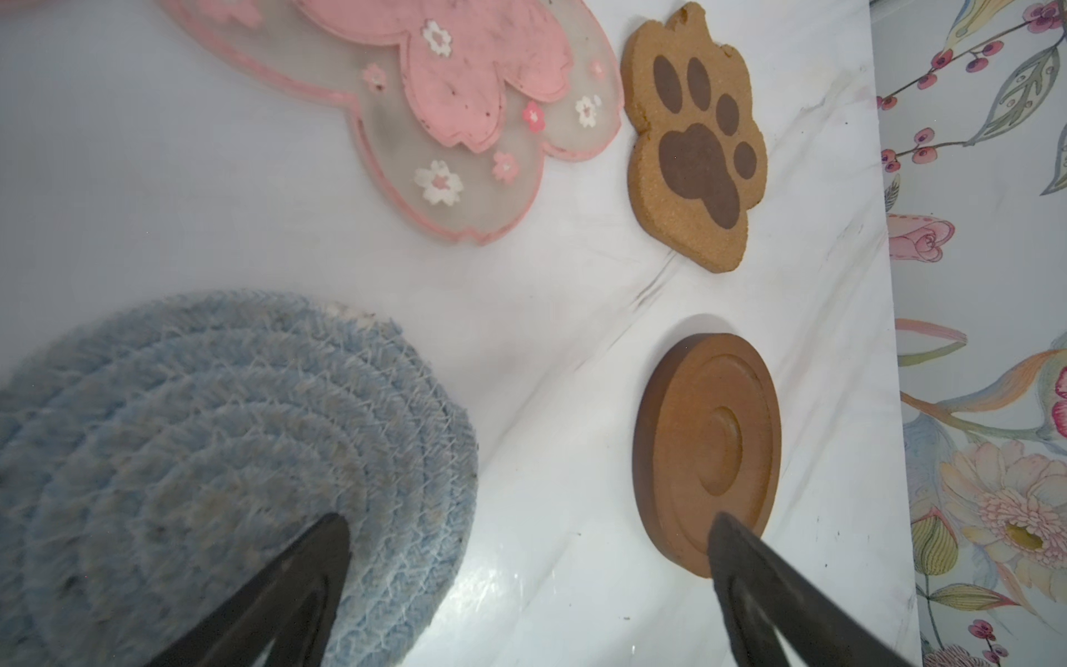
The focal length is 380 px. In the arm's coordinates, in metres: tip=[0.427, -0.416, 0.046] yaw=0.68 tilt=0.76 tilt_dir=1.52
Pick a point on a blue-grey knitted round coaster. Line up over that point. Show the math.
Blue-grey knitted round coaster: pixel (209, 420)
Where the gripper would land: (474, 502)
Gap right in the picture ≈ -0.066 m
Gap up in the picture ≈ 0.030 m
Picture right, in the arm's axes = (cos(yaw), sin(yaw)) = (cos(0.68), sin(0.68)) = (0.778, 0.629)
Picture up, in the arm's axes = (-sin(yaw), cos(yaw)) = (-0.629, 0.778)
Move = gap right * picture right + gap up * picture up = -0.066 * (0.778, 0.629) + 0.030 * (-0.629, 0.778) = (-0.070, -0.018) m
Target = tip + move = (0.427, -0.416) + (-0.070, -0.018) = (0.357, -0.434) m
Distance to move = sqrt((-0.070)^2 + (-0.018)^2) = 0.072 m
Already lined up (within 0.02 m)? 0.072 >= 0.02, so no
